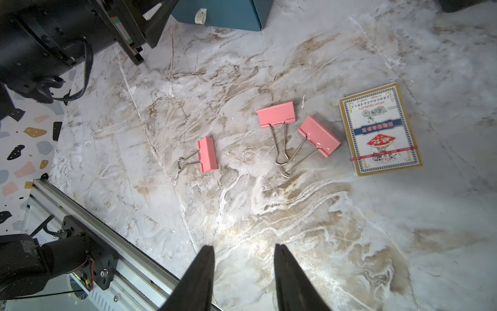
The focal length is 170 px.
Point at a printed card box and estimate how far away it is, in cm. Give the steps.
Location: (379, 132)
Opposite edges: (371, 89), (388, 170)
Apparent span = √((388 - 371)² + (170 - 89)²) = 83 px
Physical span ≈ 8.6 cm
Depth = focal length × physical span / apparent span = 170 × 8.6 / 83 = 17.6 cm
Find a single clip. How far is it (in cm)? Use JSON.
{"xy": [208, 154], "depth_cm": 27.2}
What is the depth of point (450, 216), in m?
0.18
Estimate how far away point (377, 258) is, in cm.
19.7
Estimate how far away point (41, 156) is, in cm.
51.1
